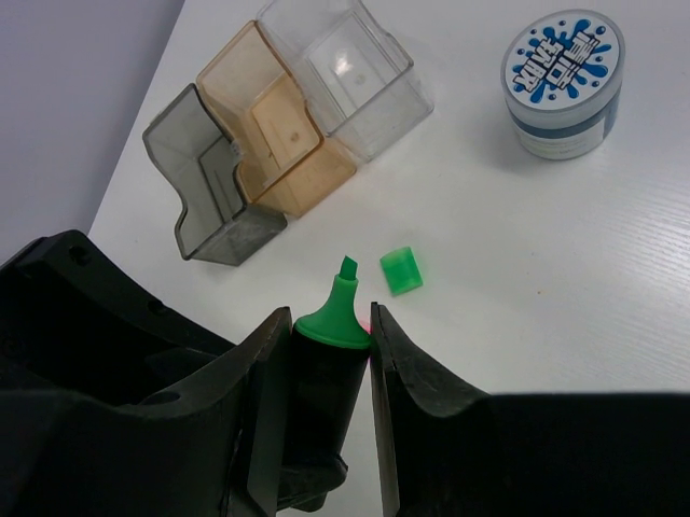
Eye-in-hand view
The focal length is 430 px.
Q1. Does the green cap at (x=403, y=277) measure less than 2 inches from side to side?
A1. Yes

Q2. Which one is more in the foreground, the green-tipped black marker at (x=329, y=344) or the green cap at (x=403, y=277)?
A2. green-tipped black marker

